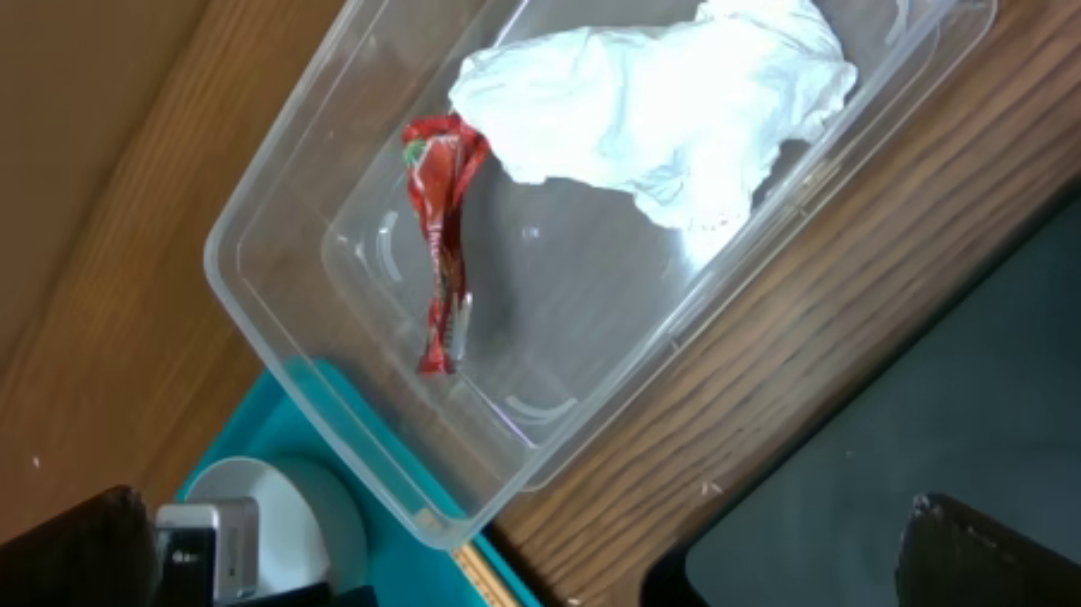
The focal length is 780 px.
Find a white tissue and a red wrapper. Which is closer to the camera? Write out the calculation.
White tissue: pixel (650, 113), depth ~ 33.7 cm
Red wrapper: pixel (447, 152), depth ~ 39.6 cm
Comparison: 33.7 < 39.6
Answer: white tissue
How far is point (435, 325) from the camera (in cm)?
36.4
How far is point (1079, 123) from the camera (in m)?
0.300
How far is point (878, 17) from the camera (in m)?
0.327
